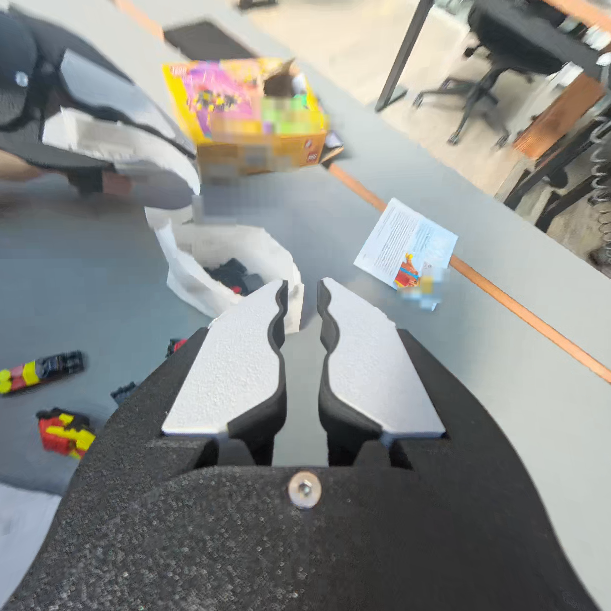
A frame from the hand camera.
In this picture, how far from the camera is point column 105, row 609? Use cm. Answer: Looks like 3.7 cm.
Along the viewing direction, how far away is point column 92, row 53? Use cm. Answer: Roughly 18.4 cm from the viewpoint.
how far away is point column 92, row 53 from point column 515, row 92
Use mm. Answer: Close to 3349 mm.
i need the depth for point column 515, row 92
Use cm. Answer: 232.3 cm.
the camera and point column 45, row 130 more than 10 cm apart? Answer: Yes.
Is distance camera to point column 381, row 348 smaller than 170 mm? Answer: Yes.
